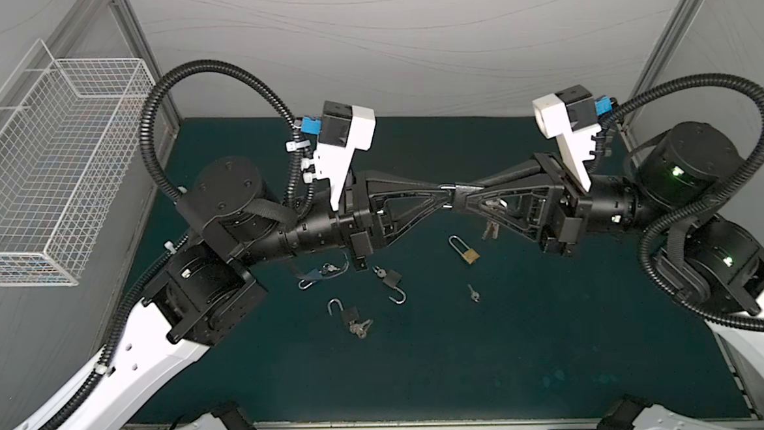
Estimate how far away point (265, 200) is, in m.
0.380
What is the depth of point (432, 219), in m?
0.463
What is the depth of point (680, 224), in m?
0.413
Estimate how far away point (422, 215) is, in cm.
46.3
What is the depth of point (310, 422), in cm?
79.4
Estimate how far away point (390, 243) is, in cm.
46.2
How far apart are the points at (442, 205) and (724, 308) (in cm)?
25.4
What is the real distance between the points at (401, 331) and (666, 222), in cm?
58.9
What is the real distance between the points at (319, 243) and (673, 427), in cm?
52.3
